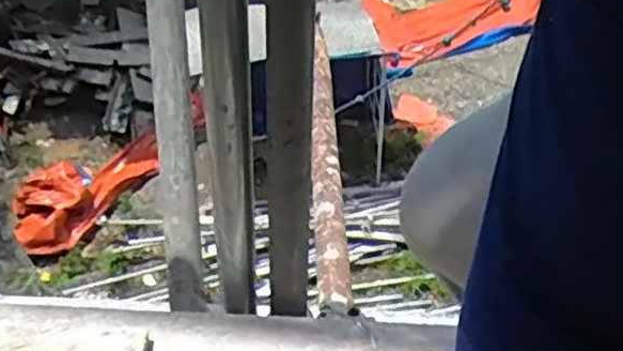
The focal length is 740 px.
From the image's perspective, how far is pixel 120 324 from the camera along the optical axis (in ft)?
2.84

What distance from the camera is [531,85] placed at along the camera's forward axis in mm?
338

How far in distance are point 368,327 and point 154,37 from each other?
44.1 cm

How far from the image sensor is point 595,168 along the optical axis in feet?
1.04

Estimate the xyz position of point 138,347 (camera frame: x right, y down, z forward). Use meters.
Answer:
(-0.195, 0.194, 0.842)

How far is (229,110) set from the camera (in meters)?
0.75

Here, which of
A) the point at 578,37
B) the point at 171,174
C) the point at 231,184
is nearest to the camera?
the point at 578,37

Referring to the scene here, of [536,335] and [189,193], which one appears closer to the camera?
[536,335]

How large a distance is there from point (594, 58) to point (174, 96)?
716 millimetres

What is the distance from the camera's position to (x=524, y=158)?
35.0 centimetres

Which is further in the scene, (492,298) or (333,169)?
(333,169)

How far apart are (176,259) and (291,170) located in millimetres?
281

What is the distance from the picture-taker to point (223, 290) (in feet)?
2.95

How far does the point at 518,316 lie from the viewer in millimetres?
372

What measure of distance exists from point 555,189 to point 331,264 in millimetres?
721

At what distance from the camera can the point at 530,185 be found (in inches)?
13.69

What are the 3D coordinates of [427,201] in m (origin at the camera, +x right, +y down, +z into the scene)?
(0.090, 0.020, 0.570)

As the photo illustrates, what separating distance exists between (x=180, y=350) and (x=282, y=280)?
0.14 m

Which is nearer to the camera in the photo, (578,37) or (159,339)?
(578,37)

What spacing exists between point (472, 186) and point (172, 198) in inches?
19.63

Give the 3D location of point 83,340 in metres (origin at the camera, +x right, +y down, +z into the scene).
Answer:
(-0.258, 0.187, 0.846)

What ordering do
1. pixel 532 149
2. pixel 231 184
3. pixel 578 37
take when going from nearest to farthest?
pixel 578 37
pixel 532 149
pixel 231 184

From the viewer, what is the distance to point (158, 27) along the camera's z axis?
0.96m
